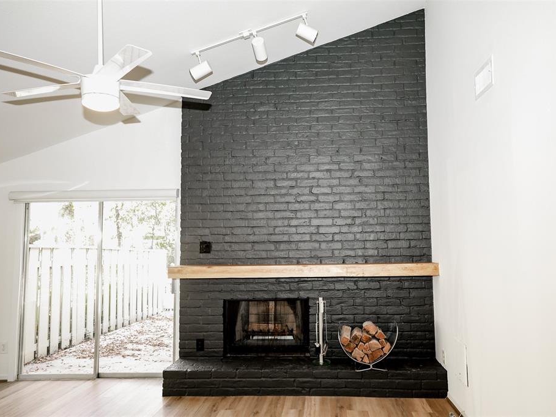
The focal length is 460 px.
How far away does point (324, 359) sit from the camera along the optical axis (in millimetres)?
4116

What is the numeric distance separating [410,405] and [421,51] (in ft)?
10.3

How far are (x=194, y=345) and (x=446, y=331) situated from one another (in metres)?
2.22

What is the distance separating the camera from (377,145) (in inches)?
173

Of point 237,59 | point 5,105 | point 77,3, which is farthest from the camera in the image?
point 237,59

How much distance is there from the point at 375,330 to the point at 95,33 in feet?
10.2

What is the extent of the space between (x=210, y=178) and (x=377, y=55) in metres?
2.00

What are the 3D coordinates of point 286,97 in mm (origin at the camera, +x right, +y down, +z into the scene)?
(82, -1080, 4503)

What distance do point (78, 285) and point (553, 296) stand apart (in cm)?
415

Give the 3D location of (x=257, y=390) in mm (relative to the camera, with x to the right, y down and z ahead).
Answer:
(-169, 1513, 3841)

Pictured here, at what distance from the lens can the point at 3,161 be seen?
463cm

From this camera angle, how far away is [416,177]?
4.32 m

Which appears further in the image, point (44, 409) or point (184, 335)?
point (184, 335)

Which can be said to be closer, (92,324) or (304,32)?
(304,32)

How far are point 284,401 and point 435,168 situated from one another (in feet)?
7.66

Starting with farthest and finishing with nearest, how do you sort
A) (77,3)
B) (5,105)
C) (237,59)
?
(237,59), (5,105), (77,3)

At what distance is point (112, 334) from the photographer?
4614 mm

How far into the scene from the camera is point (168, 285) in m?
4.62

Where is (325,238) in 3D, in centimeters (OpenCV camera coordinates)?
(44, 28, 434)

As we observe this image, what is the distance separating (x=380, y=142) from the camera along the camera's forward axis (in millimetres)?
4383

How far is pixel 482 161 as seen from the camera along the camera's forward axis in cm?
282

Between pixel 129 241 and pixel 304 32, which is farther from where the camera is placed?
pixel 129 241

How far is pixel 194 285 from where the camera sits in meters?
4.37
